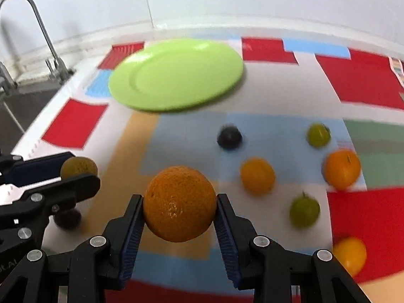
Input: From this photo, how wide is the dark plum located at (229,137)? Measure in inches. A rough figure will do. Spell it out.
Output: One inch.
Input: In this picture, how far from the camera is the dark plum located at (229,137)? Measure in inches. A rough figure will do. Spell it out.
Output: Nine inches.
